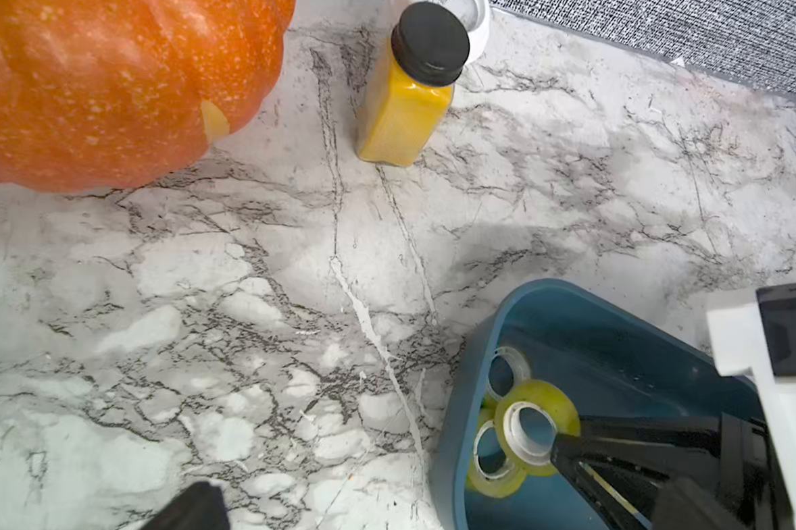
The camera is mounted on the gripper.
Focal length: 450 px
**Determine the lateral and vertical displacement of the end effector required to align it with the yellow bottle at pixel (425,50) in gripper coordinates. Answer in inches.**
Move 0.1 in to the left and 2.6 in up.

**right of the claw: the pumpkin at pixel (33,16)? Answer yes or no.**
no

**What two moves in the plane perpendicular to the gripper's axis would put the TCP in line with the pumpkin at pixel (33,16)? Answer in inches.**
The in-plane displacement from the gripper axis to the pumpkin at pixel (33,16) amounts to 5.3 in to the left and 3.3 in up.

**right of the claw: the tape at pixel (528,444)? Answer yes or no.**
yes

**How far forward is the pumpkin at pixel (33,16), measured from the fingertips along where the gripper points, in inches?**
Looks like 4.3 in.

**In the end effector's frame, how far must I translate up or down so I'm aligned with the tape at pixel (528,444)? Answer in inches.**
In the tool frame, the vertical correction needed to align with the tape at pixel (528,444) is 5.3 in down.

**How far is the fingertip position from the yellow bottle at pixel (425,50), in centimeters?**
Approximately 20.3 cm.

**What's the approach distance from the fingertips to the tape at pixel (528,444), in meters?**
Still 0.130 m.

